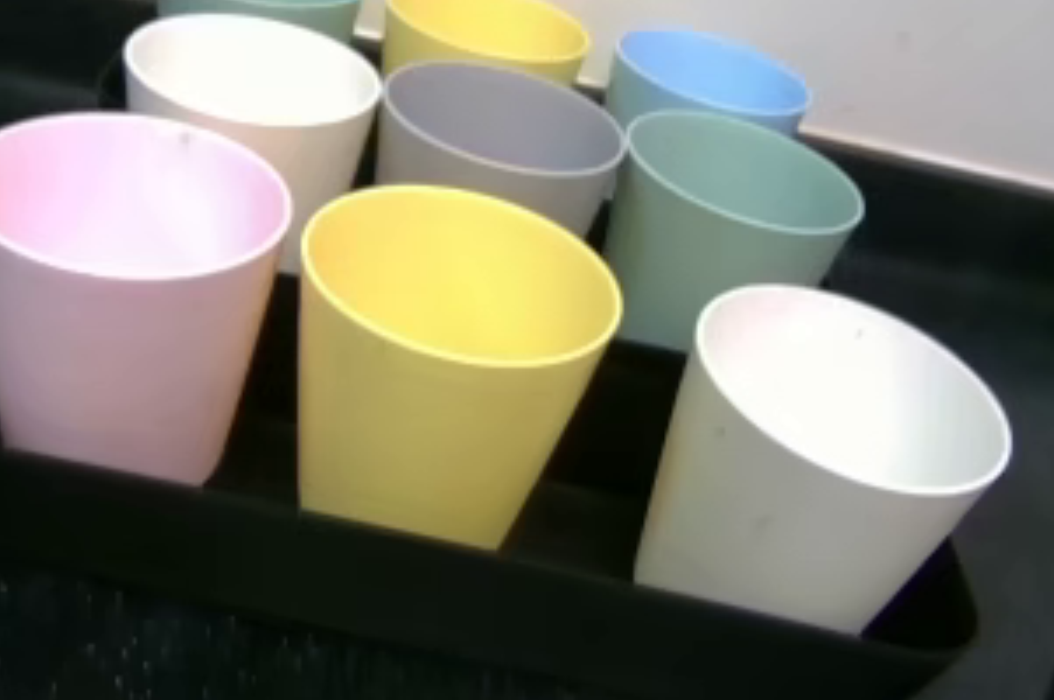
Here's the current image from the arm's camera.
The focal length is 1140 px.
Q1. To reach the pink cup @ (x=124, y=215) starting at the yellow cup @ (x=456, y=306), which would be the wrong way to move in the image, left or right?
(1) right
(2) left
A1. (1)

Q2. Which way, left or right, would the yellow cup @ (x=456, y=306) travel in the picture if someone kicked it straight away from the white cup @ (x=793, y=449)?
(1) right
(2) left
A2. (2)

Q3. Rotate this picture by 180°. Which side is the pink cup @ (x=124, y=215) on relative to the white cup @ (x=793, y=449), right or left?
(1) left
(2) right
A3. (2)

